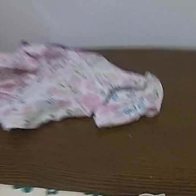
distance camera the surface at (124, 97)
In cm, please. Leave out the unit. 36.5
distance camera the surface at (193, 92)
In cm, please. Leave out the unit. 37.7
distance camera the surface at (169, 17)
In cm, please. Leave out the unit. 48.9
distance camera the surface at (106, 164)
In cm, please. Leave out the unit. 29.1
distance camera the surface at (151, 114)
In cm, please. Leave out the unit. 34.3
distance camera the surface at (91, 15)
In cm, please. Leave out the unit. 52.7
